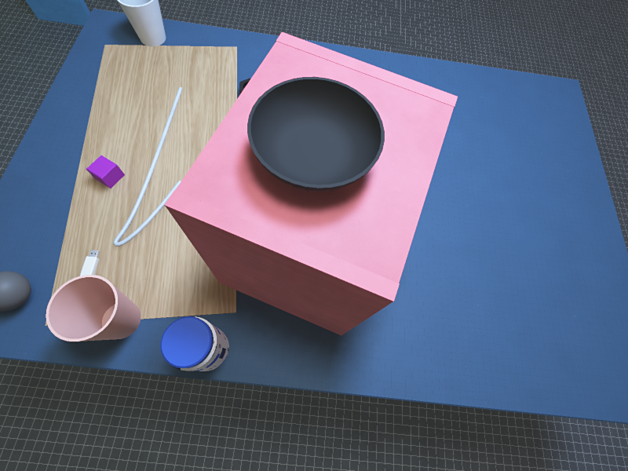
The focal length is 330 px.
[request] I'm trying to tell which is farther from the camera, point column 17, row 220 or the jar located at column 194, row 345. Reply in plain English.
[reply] Point column 17, row 220, I'd say.
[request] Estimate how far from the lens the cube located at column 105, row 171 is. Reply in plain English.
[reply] Depth: 556 millimetres.
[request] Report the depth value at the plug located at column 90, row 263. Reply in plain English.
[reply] Looks like 520 millimetres.
